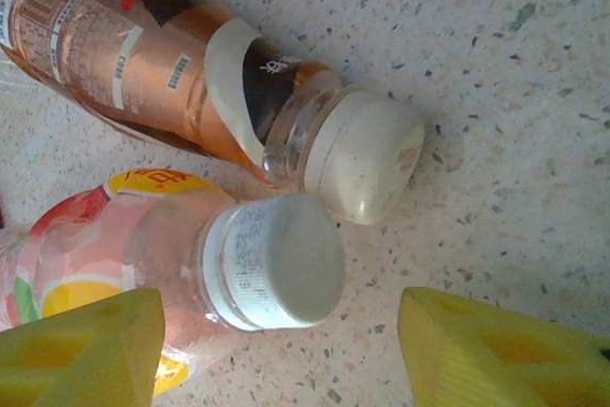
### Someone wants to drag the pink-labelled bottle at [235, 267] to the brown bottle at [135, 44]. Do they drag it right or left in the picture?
left

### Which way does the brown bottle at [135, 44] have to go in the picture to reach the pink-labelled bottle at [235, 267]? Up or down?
down

